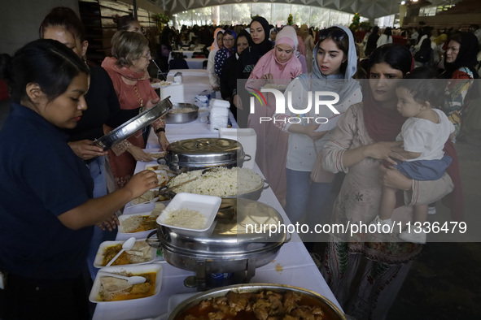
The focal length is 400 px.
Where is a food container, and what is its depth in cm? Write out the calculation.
Position in the image: (225, 244)
Endpoints: (166, 259), (282, 230)
Span in pixels = sqrt((282 - 166)**2 + (259 - 230)**2) = 120 px
Actual span ~ 37.2 cm
Depth = focal length * actual span / span in pixels = 400 * 37.2 / 120 = 124.0 cm
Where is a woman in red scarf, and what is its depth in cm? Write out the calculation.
Position in the image: (362, 185)
Endpoints: (365, 317), (389, 44)
Span in pixels = sqrt((389 - 365)**2 + (317 - 44)**2) = 274 px
Actual span ~ 135.7 cm
Depth = focal length * actual span / span in pixels = 400 * 135.7 / 274 = 198.1 cm
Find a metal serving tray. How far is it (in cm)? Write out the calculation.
Position in the image: (133, 125)
Endpoints: (98, 145), (171, 102)
Span in pixels = sqrt((171 - 98)**2 + (145 - 102)**2) = 85 px
Actual span ~ 38.2 cm
Depth = focal length * actual span / span in pixels = 400 * 38.2 / 85 = 179.8 cm
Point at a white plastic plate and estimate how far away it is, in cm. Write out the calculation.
Position in the image: (192, 205)
Endpoints: (157, 218), (220, 205)
Span in pixels = sqrt((220 - 157)**2 + (218 - 205)**2) = 64 px
Actual span ~ 23.0 cm
Depth = focal length * actual span / span in pixels = 400 * 23.0 / 64 = 143.8 cm
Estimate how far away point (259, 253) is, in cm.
123.7
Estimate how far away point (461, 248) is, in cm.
297.9
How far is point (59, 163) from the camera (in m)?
1.245
